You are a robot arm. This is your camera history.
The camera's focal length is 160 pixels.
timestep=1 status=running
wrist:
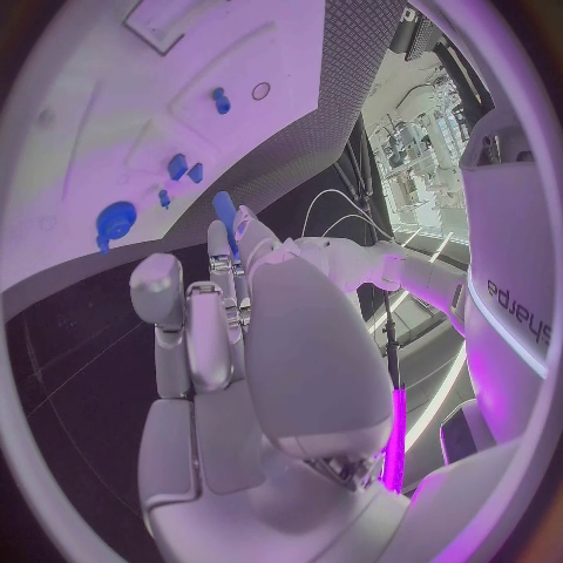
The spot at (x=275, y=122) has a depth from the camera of 200 millimeters.
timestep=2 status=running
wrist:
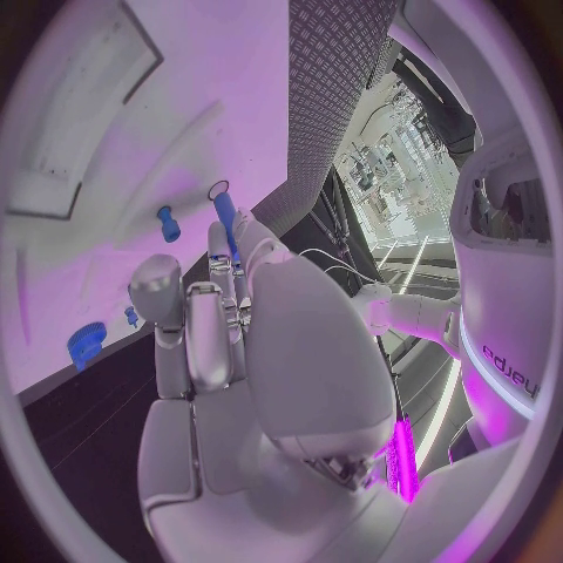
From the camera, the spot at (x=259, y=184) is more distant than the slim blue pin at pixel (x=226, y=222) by 63 millimeters.
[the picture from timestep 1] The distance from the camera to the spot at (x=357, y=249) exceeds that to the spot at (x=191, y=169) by 163 millimeters.
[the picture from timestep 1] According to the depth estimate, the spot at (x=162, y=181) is 168 millimeters from the camera.
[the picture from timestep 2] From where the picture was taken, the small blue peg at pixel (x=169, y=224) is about 98 millimeters away.
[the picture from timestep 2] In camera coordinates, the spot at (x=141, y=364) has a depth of 606 millimeters.
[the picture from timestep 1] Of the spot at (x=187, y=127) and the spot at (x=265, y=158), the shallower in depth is the spot at (x=187, y=127).
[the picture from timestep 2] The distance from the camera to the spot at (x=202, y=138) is 80 millimeters.
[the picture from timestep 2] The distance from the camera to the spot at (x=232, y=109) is 77 millimeters.
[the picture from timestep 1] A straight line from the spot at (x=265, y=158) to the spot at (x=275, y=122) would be 104 millimeters long.
